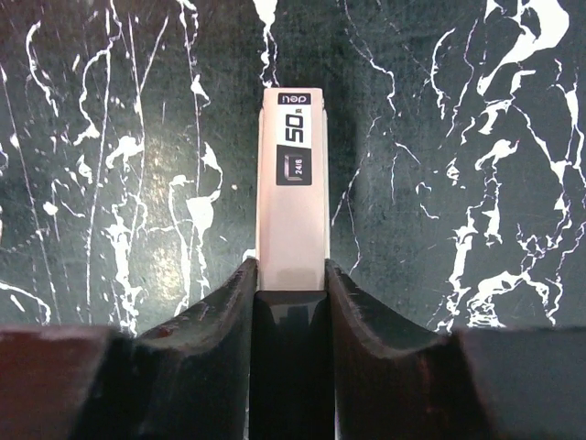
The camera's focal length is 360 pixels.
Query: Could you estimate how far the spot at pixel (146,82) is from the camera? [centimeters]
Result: 17.0 centimeters from the camera.
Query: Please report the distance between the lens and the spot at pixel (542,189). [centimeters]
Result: About 19.0 centimeters from the camera.
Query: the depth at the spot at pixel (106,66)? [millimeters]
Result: It's 168 millimeters away.
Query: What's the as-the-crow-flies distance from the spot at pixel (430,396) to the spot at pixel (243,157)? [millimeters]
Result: About 157 millimeters, straight-line.
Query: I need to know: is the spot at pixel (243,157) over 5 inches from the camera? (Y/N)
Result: Y.
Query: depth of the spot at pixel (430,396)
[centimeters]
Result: Maybe 4.2 centimeters.
